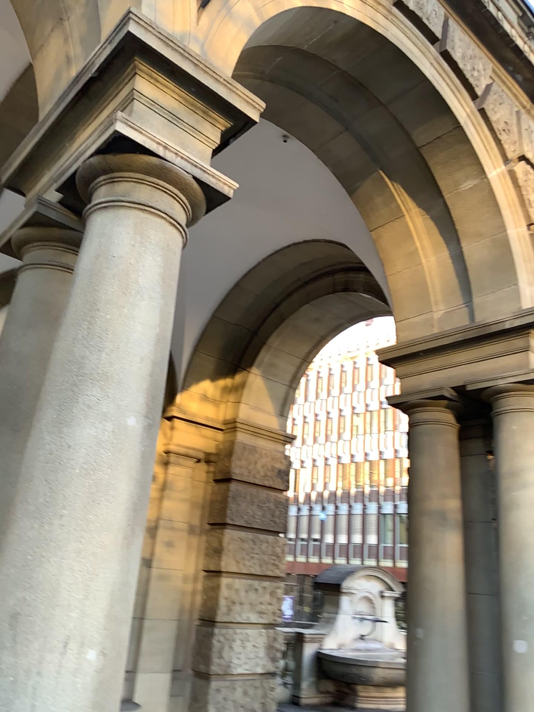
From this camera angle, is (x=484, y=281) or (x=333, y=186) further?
(x=333, y=186)

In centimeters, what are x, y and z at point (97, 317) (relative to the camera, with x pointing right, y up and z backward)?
(-54, 10, -189)

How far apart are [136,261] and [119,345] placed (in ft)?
1.01

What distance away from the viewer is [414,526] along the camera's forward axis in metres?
4.08

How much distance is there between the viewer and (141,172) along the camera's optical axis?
6.85 feet

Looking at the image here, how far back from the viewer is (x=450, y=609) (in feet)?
12.6

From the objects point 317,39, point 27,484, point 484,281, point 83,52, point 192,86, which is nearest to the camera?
point 27,484

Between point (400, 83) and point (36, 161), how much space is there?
2405 mm

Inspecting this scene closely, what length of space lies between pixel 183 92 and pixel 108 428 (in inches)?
51.2

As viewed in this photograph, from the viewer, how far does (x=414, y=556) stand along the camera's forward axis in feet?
13.2

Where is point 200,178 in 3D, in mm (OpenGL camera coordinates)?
(-242, 628, -2176)

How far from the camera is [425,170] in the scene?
4328 mm

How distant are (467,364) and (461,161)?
1.42 metres

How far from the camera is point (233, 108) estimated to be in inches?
90.7

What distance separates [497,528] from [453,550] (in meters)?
0.59

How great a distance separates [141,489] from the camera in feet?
5.90

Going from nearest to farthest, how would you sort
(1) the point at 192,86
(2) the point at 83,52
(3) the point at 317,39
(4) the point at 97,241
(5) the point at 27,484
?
1. (5) the point at 27,484
2. (4) the point at 97,241
3. (1) the point at 192,86
4. (2) the point at 83,52
5. (3) the point at 317,39

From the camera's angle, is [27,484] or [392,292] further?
[392,292]

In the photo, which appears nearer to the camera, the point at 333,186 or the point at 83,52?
the point at 83,52

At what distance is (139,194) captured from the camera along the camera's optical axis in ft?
6.84

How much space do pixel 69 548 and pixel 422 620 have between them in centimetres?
302

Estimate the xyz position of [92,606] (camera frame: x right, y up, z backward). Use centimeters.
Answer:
(-47, -69, -159)

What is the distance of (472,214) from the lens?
423 cm
